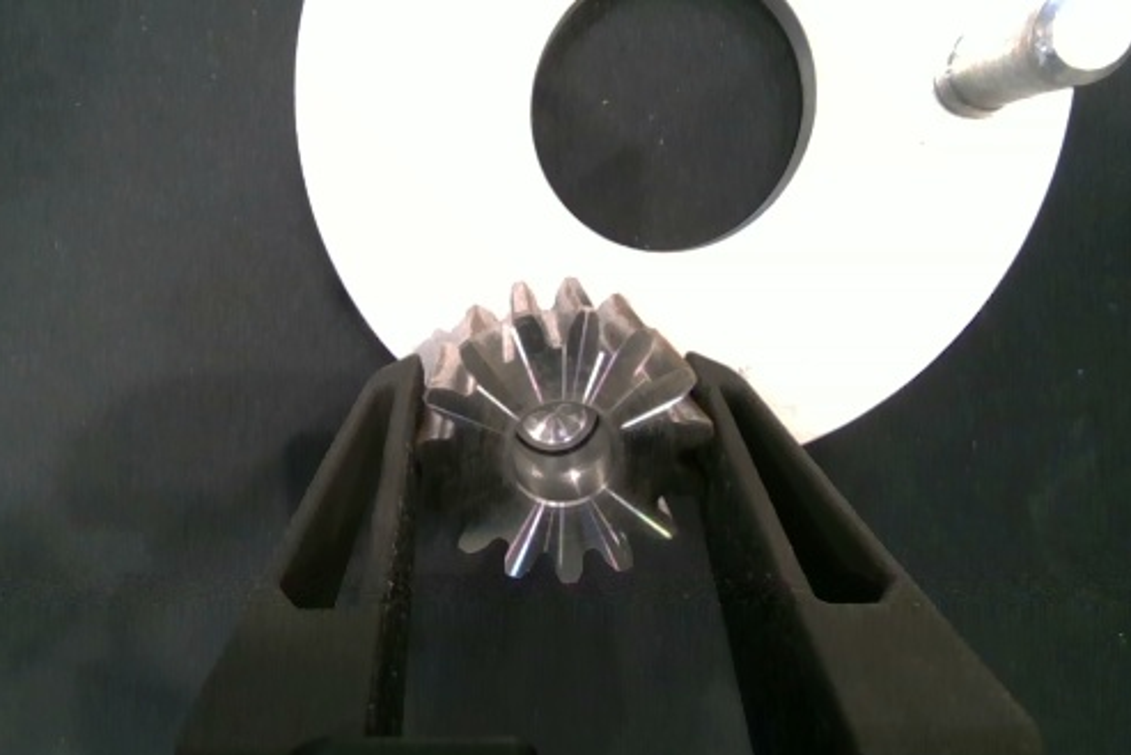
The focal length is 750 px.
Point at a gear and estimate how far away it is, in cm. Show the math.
Position in the image: (565, 421)
Edge pixels: (511, 310), (625, 569)
Span in the image = sqrt((625 - 511)^2 + (569 - 310)^2) = 283 px
Physical span ≈ 4.1 cm
Distance from the camera = focal length * physical span / span in the image = 750 * 4.1 / 283 = 10.9 cm
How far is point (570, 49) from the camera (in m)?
0.137
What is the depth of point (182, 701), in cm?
18.2
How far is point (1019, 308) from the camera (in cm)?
14.3
